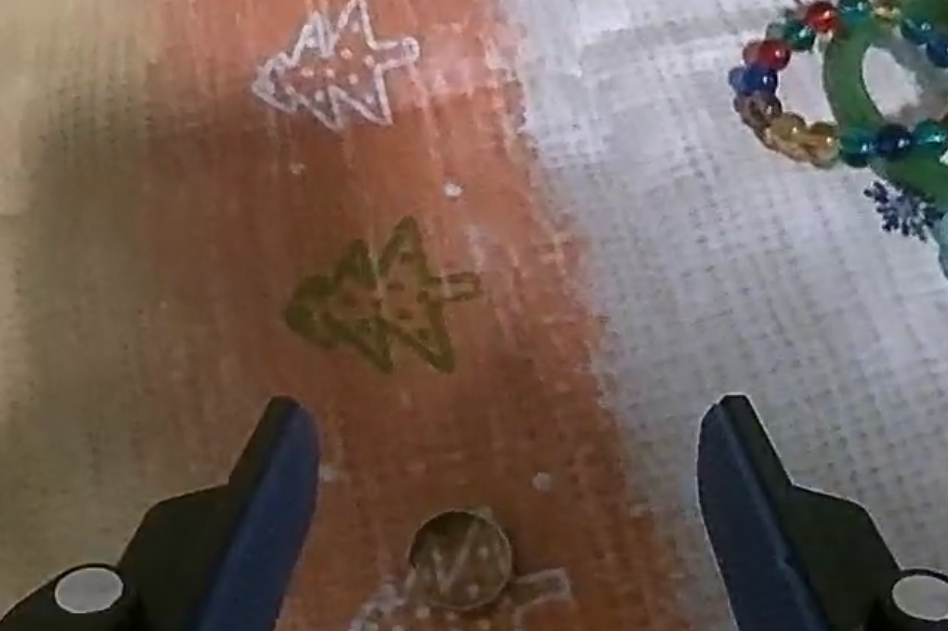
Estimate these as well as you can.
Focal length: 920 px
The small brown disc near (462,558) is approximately 2.1 cm in width.
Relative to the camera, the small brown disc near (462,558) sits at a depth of 17.5 cm.
